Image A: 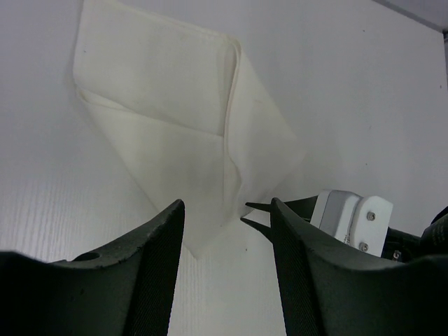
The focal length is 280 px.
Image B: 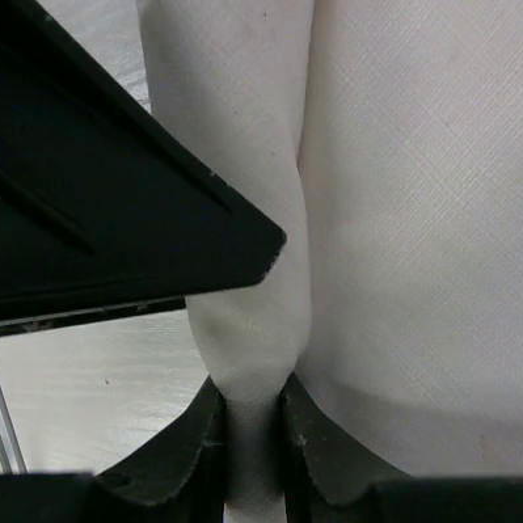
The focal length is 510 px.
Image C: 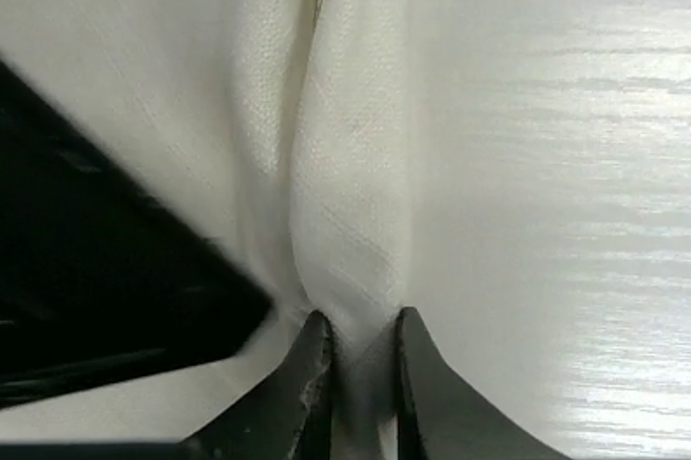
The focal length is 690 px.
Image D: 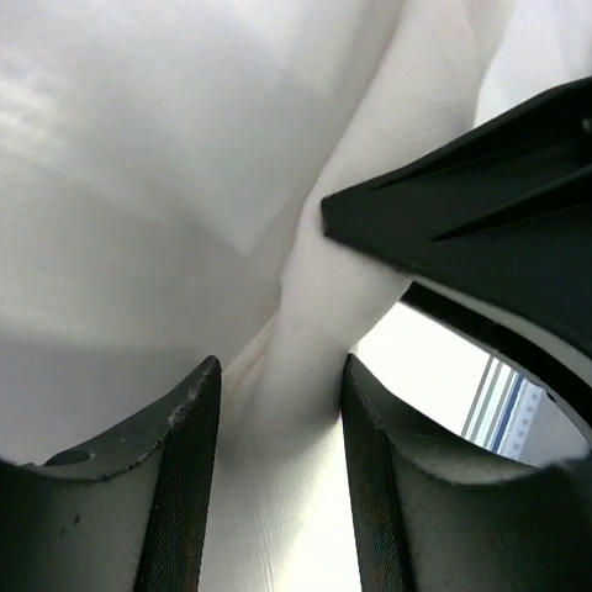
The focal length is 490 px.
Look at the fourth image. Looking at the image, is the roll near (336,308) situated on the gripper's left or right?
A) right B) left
A
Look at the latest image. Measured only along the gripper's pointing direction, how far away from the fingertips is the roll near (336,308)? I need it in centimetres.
1.3 centimeters
